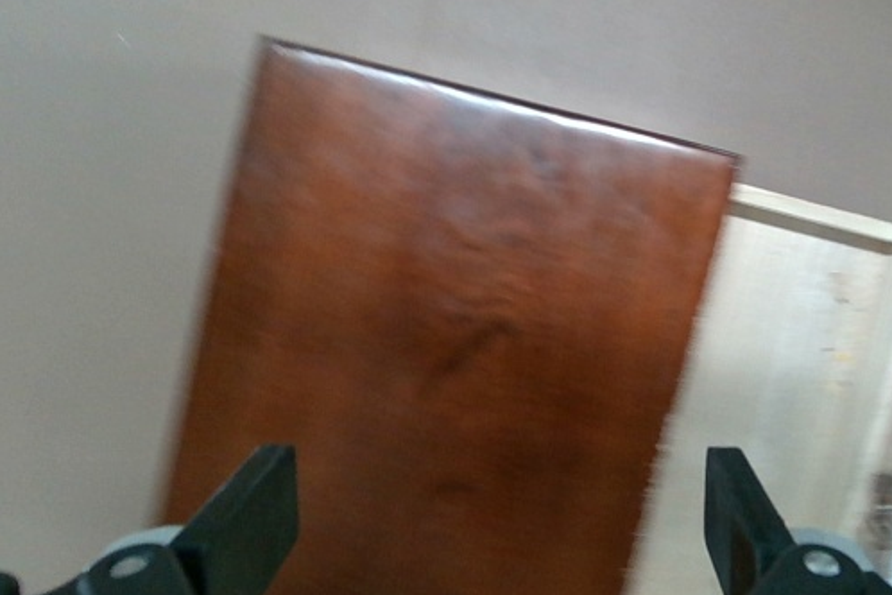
The gripper needs to line up with the drawer @ (810, 379); what side-to-side move does that take?
(A) right 186 millimetres
(B) left 186 millimetres
=> (A) right 186 millimetres
The gripper needs to line up with the box @ (452, 325); what side-to-side move does that take?
(A) left 39 millimetres
(B) right 39 millimetres
=> (A) left 39 millimetres
Project the fingertip-to-box @ (452, 325) vector onto the approach axis: how long is it?
(A) 45 millimetres
(B) 21 millimetres
(C) 94 millimetres
(D) 197 millimetres
=> (D) 197 millimetres
Ignoring left-right and up-down, how far ahead of the fingers along the approach axis is the drawer @ (810, 379)?
(A) 134 millimetres
(B) 292 millimetres
=> (B) 292 millimetres
